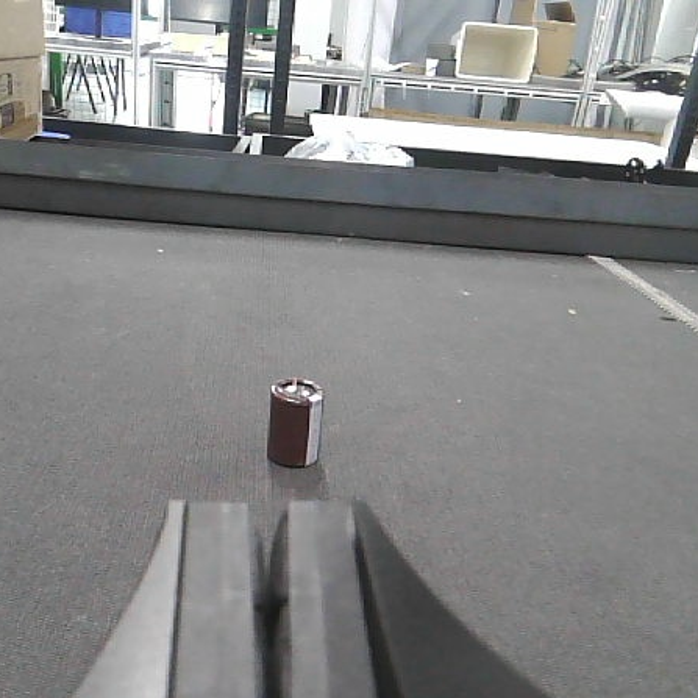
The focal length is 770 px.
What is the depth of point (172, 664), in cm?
8.2
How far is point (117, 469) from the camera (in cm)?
41.3
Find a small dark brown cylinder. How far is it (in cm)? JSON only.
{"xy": [295, 425], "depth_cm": 41.1}
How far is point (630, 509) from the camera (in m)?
0.42
